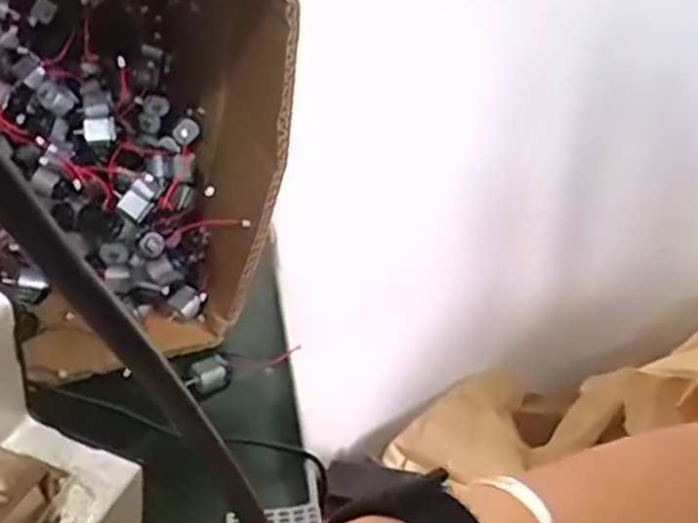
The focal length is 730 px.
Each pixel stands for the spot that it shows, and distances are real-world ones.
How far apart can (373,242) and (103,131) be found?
50.4 centimetres

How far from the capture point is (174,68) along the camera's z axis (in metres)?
0.542

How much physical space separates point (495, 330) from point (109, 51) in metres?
0.708

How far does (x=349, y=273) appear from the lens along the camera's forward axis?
98.3 centimetres

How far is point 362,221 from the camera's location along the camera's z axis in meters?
0.900

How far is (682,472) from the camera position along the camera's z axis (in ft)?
0.924

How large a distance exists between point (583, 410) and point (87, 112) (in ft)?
2.173

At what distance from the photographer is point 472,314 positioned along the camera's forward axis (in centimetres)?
103.3

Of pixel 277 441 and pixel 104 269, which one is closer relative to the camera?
pixel 277 441

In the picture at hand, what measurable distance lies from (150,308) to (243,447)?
0.132m

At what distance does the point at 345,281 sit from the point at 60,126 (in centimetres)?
56.1

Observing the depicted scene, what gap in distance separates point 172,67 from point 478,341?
2.203 feet

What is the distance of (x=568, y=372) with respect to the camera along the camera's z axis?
3.602 ft

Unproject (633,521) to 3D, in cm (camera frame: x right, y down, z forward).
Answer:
(10.3, 9.5, 27.2)

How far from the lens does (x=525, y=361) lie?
109.3cm

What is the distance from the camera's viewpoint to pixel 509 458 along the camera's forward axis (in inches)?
36.23

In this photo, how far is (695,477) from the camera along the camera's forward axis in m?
0.278

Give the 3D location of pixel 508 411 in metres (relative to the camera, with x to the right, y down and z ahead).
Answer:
(0.211, 0.198, 0.981)

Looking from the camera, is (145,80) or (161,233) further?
(145,80)

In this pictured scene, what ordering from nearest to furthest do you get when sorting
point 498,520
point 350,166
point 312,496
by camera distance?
1. point 498,520
2. point 312,496
3. point 350,166

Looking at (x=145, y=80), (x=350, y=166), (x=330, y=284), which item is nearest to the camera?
(x=145, y=80)

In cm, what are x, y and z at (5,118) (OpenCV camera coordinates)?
(-22.4, -9.3, 47.1)

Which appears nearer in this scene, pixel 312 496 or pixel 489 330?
pixel 312 496
